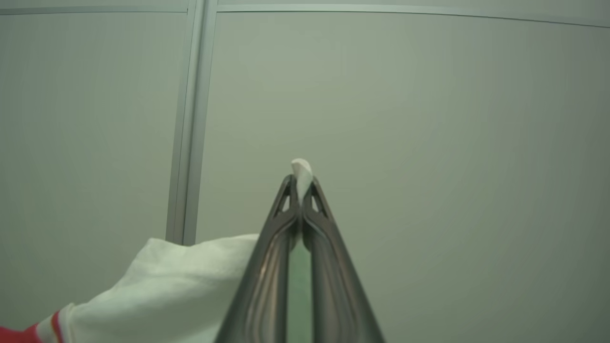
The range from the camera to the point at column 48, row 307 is 20.2 in.
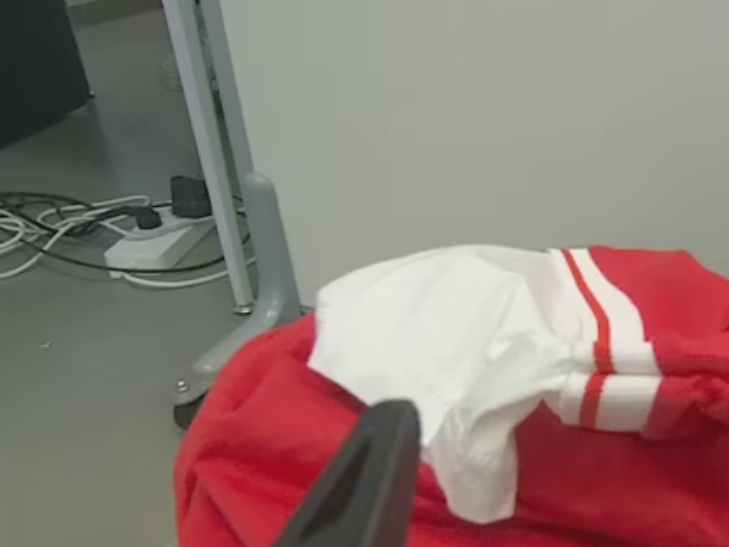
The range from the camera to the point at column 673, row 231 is 29.6 in.
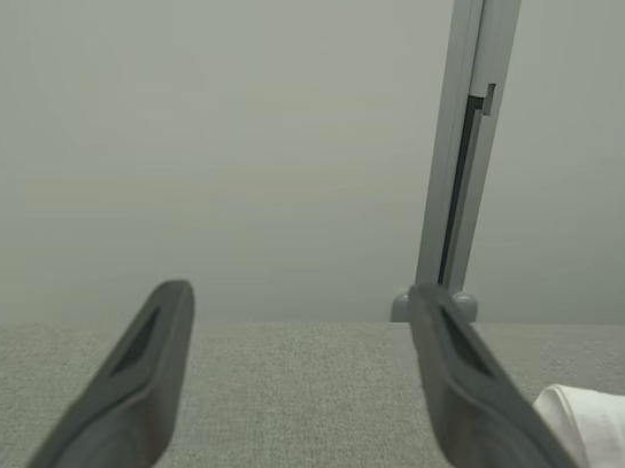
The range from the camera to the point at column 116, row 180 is 25.8 in.
